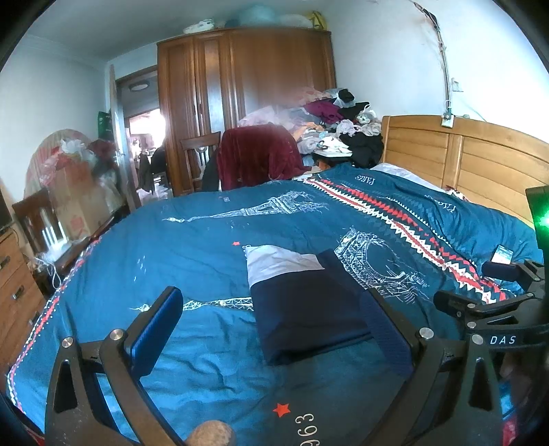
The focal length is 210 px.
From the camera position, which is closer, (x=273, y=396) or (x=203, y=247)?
(x=273, y=396)

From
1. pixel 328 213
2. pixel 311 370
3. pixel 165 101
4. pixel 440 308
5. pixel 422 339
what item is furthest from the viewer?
pixel 165 101

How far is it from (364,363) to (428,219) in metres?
0.63

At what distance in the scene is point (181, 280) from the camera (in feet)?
1.85

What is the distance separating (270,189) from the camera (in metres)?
1.33

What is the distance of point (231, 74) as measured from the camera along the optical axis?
175.6cm

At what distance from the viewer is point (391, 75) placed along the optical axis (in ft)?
3.78

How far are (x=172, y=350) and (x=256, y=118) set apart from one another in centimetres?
198.2

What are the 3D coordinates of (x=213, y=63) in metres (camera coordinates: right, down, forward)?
(-0.639, -1.749, 1.655)

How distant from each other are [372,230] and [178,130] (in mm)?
2078

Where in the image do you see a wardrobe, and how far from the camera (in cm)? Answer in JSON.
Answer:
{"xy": [247, 102], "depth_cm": 193.2}

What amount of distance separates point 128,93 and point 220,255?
5114mm

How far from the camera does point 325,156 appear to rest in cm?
159.7

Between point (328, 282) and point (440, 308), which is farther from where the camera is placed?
point (328, 282)

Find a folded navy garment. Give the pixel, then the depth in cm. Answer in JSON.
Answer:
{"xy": [305, 308], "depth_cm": 42.2}

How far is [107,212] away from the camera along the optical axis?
5.122 ft

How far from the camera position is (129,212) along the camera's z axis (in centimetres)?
203.1

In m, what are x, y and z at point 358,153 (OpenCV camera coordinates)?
(0.647, -0.583, 1.467)

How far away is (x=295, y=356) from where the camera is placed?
0.33 m

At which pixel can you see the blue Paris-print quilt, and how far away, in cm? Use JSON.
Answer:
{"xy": [205, 240], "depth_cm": 77.9}
